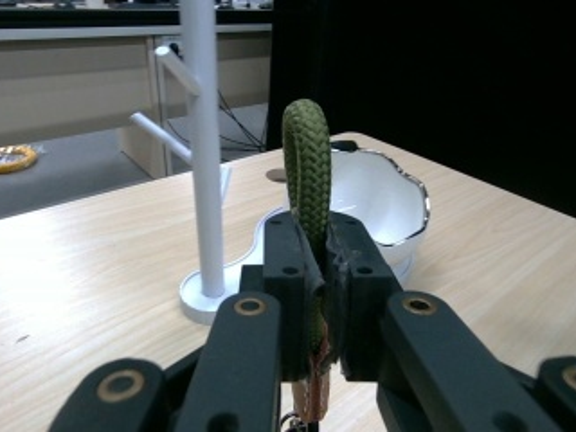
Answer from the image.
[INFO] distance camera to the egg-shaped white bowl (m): 0.42
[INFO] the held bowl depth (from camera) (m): not in the image
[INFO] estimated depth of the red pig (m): not in view
